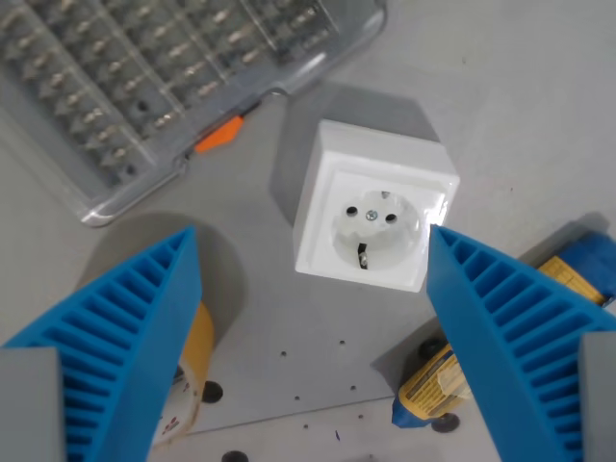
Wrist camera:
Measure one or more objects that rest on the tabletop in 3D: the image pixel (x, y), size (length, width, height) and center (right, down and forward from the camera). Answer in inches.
white power socket: [371, 200]; [2.5, 2.4, 2.0]; [1.1, -0.6, 10.9] in

